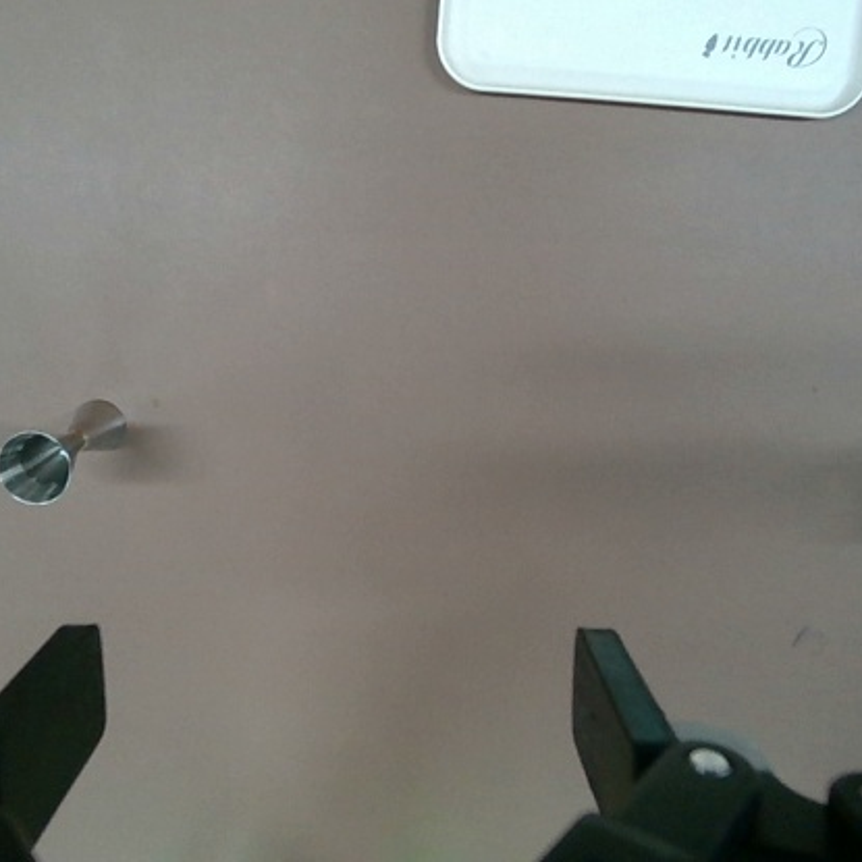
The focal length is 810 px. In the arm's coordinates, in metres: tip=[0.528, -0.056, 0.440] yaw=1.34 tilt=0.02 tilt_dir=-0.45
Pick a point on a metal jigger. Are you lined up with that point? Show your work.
Metal jigger: pixel (34, 458)
Spot straight below the gripper: (379, 388)
Offset right in the image ≈ -0.225 m
Offset up in the image ≈ -0.030 m
Image right, in the arm's axes = (cos(yaw), sin(yaw)) = (cos(1.34), sin(1.34)) = (0.229, 0.973)
Image up, in the arm's axes = (-sin(yaw), cos(yaw)) = (-0.973, 0.229)
Move = offset right · image right + offset up · image up = -0.225 · (0.229, 0.973) + (-0.030) · (-0.973, 0.229) = (-0.022, -0.226) m
Goal = tip + move = (0.528, -0.056) + (-0.022, -0.226) = (0.506, -0.282) m
Length of the move = √((-0.022)² + (-0.226)²) = 0.227 m
Lined up (within 0.02 m)? 0.227 ≥ 0.02, so no
